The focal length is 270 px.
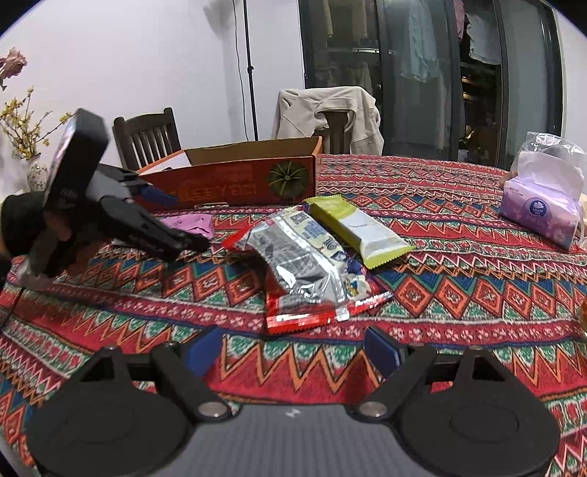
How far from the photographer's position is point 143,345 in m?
0.177

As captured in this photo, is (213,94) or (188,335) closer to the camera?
(188,335)

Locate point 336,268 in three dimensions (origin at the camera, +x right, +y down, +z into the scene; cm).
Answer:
(3.1, 0.2, 20.2)

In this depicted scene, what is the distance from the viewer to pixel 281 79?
1615 millimetres

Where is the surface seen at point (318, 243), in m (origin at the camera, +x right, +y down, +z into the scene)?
(0.019, -0.017, 0.223)

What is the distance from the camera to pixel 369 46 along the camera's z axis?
5.051 feet

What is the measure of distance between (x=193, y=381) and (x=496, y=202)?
19.99 inches

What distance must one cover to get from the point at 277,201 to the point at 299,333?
24.7cm

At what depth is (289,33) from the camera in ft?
4.671

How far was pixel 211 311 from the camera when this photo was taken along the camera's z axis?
20.8 centimetres

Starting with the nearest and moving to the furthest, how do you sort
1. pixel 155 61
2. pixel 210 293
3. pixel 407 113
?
pixel 210 293 → pixel 155 61 → pixel 407 113

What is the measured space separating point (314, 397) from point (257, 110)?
196.9 cm

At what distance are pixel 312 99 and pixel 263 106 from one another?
27.67 inches

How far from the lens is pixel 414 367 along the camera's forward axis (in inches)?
2.98

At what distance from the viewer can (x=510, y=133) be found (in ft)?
5.006

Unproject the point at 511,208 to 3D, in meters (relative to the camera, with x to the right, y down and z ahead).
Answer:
(0.321, -0.084, 0.303)

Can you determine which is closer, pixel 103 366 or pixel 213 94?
pixel 103 366

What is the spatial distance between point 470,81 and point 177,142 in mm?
3261

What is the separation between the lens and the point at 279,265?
20.7cm

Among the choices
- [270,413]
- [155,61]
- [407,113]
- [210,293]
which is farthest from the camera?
[407,113]

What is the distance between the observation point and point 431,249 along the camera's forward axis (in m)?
0.261

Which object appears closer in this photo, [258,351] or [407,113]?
[258,351]

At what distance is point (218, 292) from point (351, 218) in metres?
0.158
